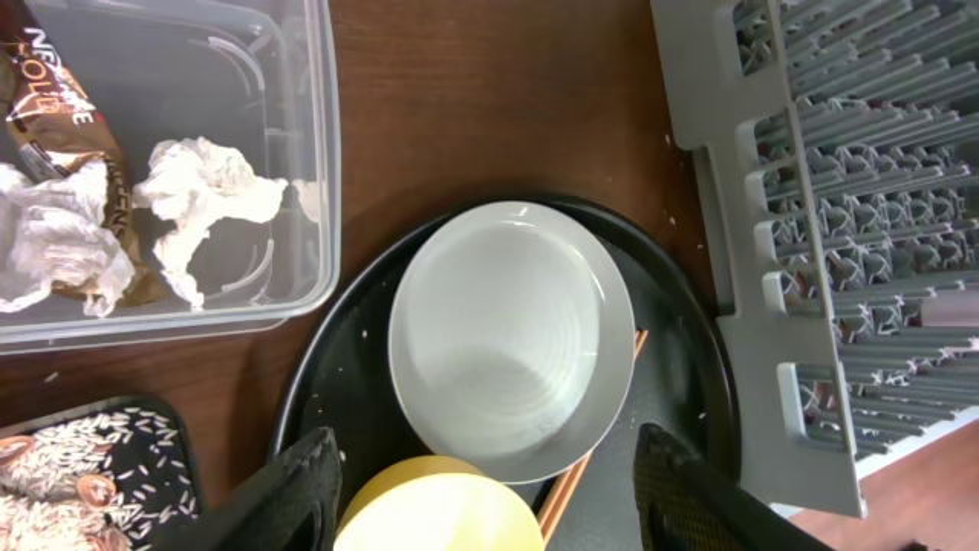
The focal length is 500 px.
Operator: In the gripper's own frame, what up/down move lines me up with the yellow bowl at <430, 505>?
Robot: Down: 15.2 cm.
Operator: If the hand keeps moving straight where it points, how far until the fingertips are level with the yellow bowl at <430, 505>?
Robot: 11.1 cm.
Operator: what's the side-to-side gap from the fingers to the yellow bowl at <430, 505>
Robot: Left: 3.1 cm.
